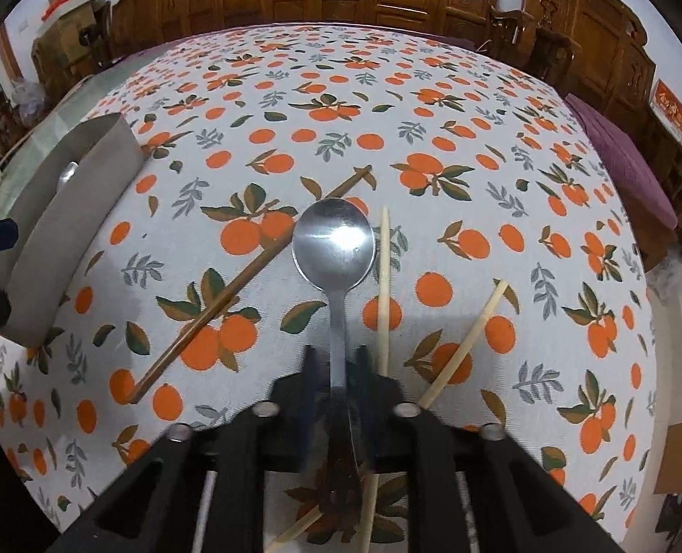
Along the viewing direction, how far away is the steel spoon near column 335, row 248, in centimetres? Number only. 14.4
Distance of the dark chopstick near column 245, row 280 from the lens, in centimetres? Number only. 14.7
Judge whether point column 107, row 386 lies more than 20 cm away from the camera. no
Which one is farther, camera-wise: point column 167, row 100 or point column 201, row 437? point column 167, row 100
